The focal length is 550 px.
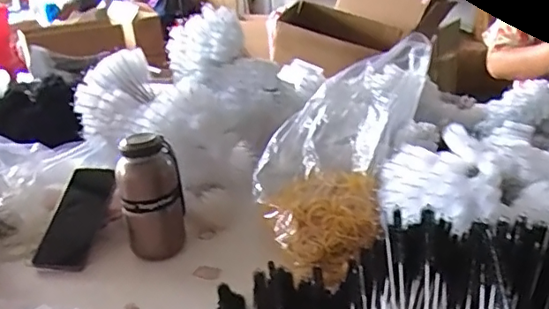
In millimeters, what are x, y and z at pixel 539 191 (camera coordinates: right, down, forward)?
(292, 40, 602)

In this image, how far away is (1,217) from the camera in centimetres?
80.3

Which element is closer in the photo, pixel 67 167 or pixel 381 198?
pixel 381 198

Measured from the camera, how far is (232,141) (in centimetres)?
84.7

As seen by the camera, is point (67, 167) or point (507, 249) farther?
point (67, 167)

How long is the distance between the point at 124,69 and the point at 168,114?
0.15 m

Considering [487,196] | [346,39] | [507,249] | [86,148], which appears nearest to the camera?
[507,249]

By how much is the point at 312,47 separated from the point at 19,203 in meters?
1.38

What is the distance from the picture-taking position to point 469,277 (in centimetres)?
48.6

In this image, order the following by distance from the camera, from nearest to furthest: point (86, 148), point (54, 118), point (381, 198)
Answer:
point (381, 198)
point (86, 148)
point (54, 118)

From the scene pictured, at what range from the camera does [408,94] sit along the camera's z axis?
68.9 centimetres

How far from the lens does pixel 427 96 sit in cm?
96.5

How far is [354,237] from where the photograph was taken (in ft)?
2.14

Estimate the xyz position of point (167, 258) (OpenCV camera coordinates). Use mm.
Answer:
(-145, 141, 742)

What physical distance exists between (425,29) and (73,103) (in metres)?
1.73

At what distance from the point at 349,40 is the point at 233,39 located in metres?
1.28

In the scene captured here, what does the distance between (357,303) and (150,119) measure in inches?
16.94

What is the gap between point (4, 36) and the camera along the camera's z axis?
5.573ft

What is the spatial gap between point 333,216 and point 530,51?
2.277 ft

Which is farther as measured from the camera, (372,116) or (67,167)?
(67,167)

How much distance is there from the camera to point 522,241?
1.587 ft

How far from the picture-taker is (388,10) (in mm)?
2211

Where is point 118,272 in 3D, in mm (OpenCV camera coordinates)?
(-202, 153, 711)
